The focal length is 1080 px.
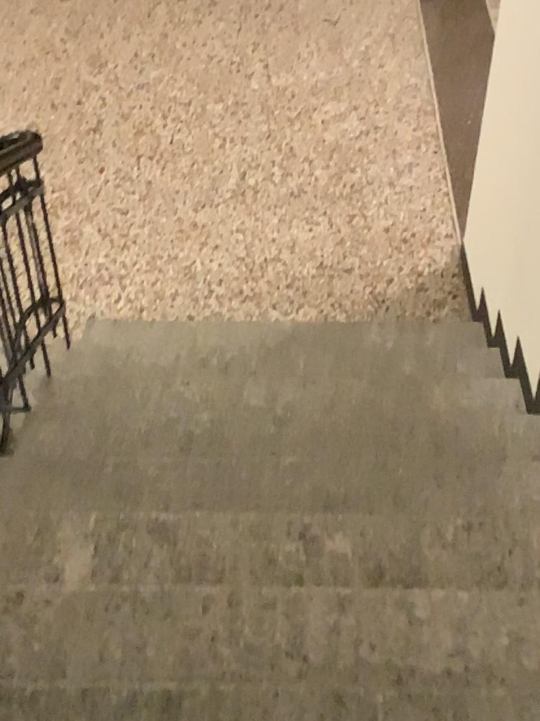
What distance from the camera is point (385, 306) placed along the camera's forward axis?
4.36m

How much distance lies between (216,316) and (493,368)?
1.10m

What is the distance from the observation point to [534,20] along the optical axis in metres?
3.36

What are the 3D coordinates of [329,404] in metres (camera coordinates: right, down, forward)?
(0.18, 0.13, 3.39)

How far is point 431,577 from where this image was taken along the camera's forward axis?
96.5 inches

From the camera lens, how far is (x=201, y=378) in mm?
3597

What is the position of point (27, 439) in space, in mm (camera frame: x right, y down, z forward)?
(-698, 226, 3127)

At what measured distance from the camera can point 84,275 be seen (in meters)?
4.53

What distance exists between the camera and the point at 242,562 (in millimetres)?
2500

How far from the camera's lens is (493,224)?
4.12 metres

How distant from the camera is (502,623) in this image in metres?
2.30

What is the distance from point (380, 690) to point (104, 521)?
2.86 ft

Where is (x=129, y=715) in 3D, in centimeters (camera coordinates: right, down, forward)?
(-25, 64, 201)

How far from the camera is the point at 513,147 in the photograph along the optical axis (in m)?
3.67
